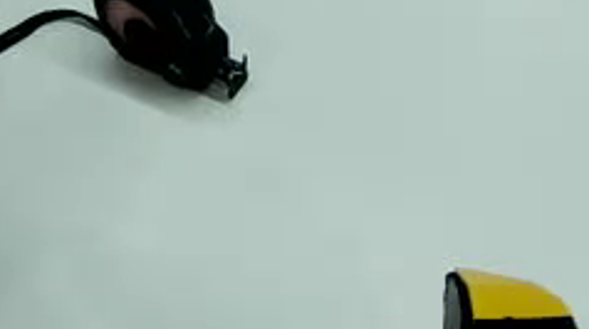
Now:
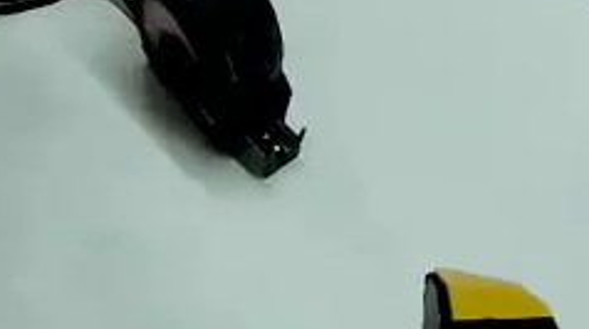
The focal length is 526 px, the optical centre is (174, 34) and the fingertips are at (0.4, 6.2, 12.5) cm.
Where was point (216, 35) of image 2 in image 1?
[167, 8]
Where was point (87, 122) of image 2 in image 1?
[84, 107]
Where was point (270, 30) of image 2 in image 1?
out of view
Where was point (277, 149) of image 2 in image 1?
[231, 76]
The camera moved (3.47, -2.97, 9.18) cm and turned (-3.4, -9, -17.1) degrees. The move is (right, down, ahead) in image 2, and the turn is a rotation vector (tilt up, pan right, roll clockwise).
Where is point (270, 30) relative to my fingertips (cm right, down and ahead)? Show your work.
Match in image 1: out of view, so can't triangulate
Depth ≈ 23.8 cm
Right of the camera = (x - centre x) * depth / focal length = (270 - 174) * 23.8 / 526 = 4.3 cm
Down from the camera = (y - centre y) * depth / focal length = (30 - 34) * 23.8 / 526 = -0.2 cm
Offset = (right, down, depth) - fingertips = (4.3, -0.2, 23.8) - (0.4, 6.2, 12.5) = (3.9, -6.4, 11.3) cm
Would closing now pinch that exact spot? no
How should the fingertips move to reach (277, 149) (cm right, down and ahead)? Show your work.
Match in image 1: (231, 76)
Lens distortion: small
With the camera's turn undone = (231, 76) rotated by (3.4, 9, 17.1) degrees = (304, 74)
Shift in y = 74 - 149 = -75 px
Pixels from centre = 74 - 34 = 40 px
Depth = (focal length * move down - pixels from centre * move ahead) / shift = (526 * (-2.97) - 40 * 9.18) / (-75) = (-1562.22 - 367.2) / (-75) = -1929.42 / (-75) = 25.7 cm
Right of the camera ≈ 5.2 cm
Down from the camera ≈ 5.8 cm
Offset = (right, down, depth) - fingertips = (5.2, 5.8, 25.7) - (0.4, 6.2, 12.5) = (4.8, -0.4, 13.2) cm
Would closing now pinch that exact spot? no
